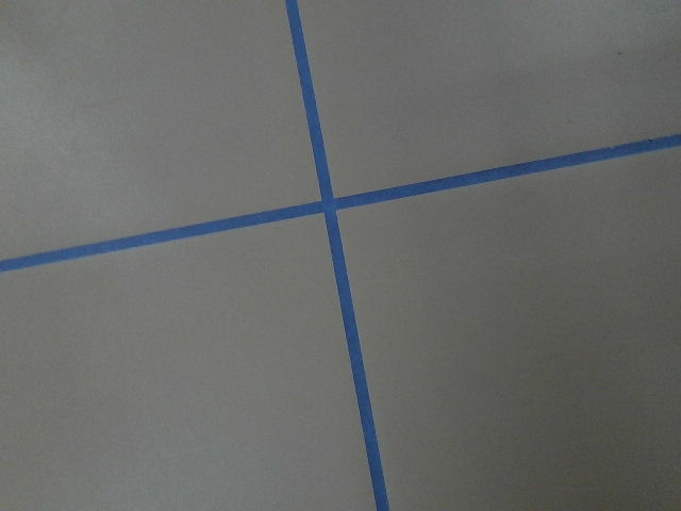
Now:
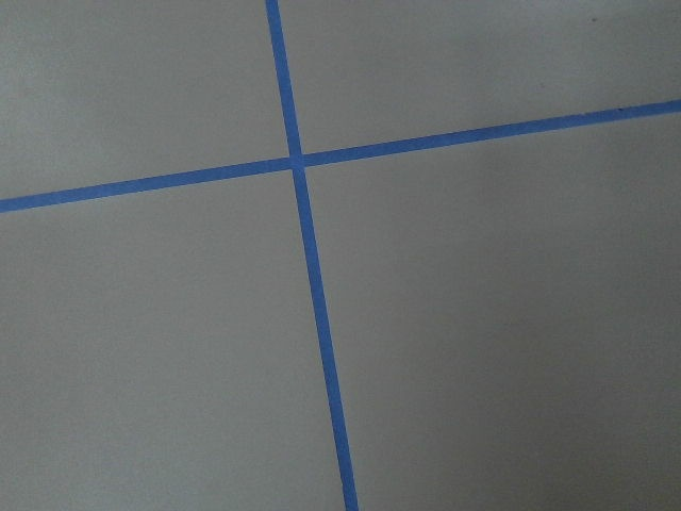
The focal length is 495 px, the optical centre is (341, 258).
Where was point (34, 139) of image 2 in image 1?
[85, 194]
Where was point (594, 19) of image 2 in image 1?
[619, 53]
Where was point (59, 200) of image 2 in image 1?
[108, 249]
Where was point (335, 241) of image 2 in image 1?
[368, 280]
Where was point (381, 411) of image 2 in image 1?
[418, 448]
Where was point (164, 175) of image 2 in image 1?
[204, 222]
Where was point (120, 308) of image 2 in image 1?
[166, 349]
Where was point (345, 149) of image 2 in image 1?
[374, 191]
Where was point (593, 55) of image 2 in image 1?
[619, 89]
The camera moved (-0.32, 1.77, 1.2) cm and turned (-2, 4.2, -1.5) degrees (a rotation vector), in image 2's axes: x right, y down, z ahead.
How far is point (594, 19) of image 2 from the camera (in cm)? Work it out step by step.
In image 1: (619, 53)
Lens distortion: small
Corrected for the turn = (619, 53) rotated by (2, -4.2, 1.5) degrees = (582, 47)
Shift in y = 47 − 19 = 28 px
Pixels from centre = 47 − 258 = -211 px
Depth = (focal length × move down − pixels from centre × move ahead) / shift = (495 × 1.77 − (-211) × 1.2) / 28 = (876.15 − (-253.2)) / 28 = 1129.35 / 28 = 40.3 cm
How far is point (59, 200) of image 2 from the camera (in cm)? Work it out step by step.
In image 1: (108, 249)
Lens distortion: small
Corrected for the turn = (108, 249) rotated by (2, -4.2, 1.5) degrees = (62, 224)
Shift in y = 224 − 200 = 24 px
Pixels from centre = 224 − 258 = -34 px
Depth = (focal length × move down − pixels from centre × move ahead) / shift = (495 × 1.77 − (-34) × 1.2) / 24 = (876.15 − (-40.8)) / 24 = 916.95 / 24 = 38.2 cm
